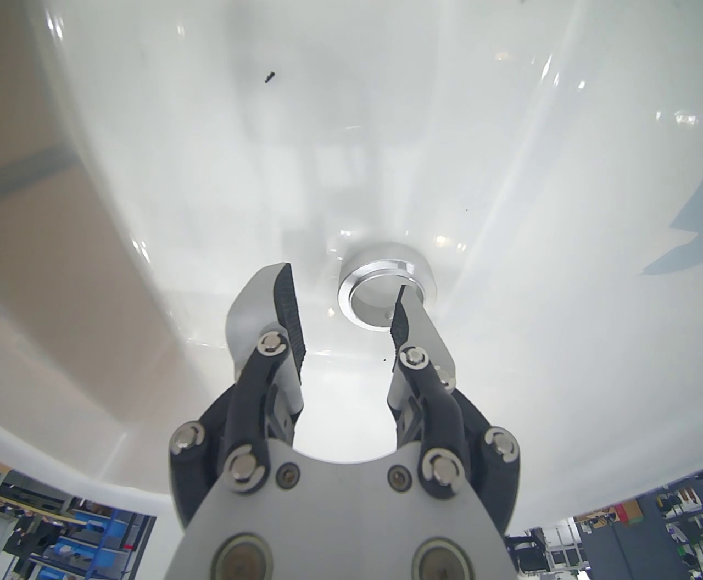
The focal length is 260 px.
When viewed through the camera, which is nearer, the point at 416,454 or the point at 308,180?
the point at 416,454

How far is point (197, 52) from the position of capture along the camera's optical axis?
0.084 metres

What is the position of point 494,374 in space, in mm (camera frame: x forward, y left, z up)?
(196, -116, -61)

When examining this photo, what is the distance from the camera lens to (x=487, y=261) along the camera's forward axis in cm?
13.2

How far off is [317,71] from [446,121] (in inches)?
1.94

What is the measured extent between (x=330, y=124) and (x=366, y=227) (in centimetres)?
4.5

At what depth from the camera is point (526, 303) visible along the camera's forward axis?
14.7 cm

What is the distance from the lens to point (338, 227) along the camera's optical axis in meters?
0.124

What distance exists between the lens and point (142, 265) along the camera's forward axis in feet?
0.469

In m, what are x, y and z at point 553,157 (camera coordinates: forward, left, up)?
(0.099, -0.084, 0.054)

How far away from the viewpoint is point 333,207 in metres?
0.118

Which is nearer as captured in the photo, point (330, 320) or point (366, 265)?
point (366, 265)

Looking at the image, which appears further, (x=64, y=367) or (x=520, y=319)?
(x=520, y=319)

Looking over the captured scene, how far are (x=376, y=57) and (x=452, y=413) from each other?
114 mm

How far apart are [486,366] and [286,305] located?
0.159m

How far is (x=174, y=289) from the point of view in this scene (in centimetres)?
15.5

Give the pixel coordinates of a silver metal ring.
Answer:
(384,285)

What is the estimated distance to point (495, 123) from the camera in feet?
0.305
